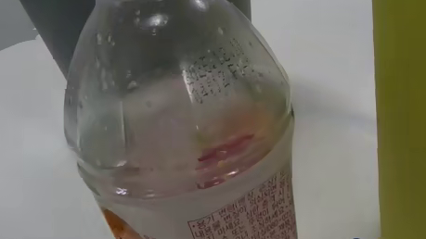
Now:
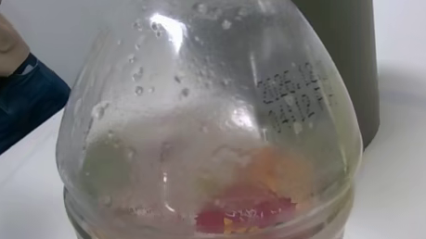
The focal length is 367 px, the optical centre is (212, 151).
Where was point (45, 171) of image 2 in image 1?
out of view
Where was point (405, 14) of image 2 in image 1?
[288, 31]
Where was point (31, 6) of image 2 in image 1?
out of view
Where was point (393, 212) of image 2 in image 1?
hidden
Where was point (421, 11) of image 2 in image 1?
[303, 30]
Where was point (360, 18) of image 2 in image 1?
out of view
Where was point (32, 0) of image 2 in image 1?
out of view
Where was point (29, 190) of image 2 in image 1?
out of view
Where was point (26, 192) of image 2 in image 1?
out of view
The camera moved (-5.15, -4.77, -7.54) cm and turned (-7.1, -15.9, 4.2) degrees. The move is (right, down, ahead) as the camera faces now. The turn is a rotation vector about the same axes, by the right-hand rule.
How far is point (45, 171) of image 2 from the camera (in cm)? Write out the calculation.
Match in image 1: out of view, so can't triangulate
Depth: about 65.4 cm
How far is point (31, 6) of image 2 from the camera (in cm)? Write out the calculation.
Match in image 1: out of view, so can't triangulate
Depth: about 106.1 cm
